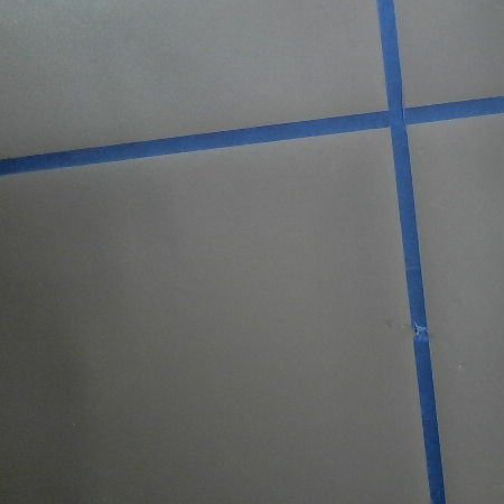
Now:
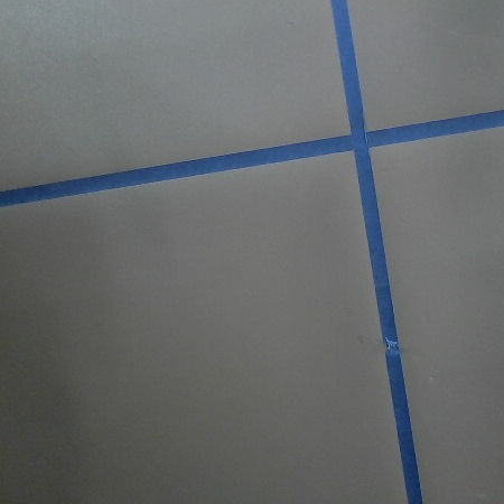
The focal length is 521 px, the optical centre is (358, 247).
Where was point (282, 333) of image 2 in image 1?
[308, 314]
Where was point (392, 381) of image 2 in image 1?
[419, 367]
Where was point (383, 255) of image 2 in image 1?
[416, 238]
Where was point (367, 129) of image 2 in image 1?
[406, 105]
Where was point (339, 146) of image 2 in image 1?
[376, 122]
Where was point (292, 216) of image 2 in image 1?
[323, 193]
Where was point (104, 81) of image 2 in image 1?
[132, 44]
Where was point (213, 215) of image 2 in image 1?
[241, 189]
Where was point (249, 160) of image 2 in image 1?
[280, 133]
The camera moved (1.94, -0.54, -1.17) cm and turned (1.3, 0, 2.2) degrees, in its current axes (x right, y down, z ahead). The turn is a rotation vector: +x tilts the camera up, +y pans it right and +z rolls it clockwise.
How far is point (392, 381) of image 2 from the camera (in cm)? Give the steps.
In image 1: (419, 367)
Lens distortion: small
With the camera's turn undone = (419, 367) rotated by (-1.3, 0, -2.2) degrees = (424, 377)
Parallax in x = 424 - 392 = 32 px
Pixels from centre = 424 - 358 = 66 px
Depth = (focal length × move right - pixels from centre × move ahead) / parallax = (521 × 1.94 - 66 × (-1.17)) / 32 = (1010.74 - (-77.22)) / 32 = 1087.96 / 32 = 34.0 cm
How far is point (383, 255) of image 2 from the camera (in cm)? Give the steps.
In image 1: (416, 238)
Lens distortion: small
With the camera's turn undone = (416, 238) rotated by (-1.3, 0, -2.2) degrees = (416, 248)
Parallax in x = 416 - 383 = 33 px
Pixels from centre = 416 - 358 = 58 px
Depth = (focal length × move right - pixels from centre × move ahead) / parallax = (521 × 1.94 - 58 × (-1.17)) / 33 = (1010.74 - (-67.86)) / 33 = 1078.6 / 33 = 32.7 cm
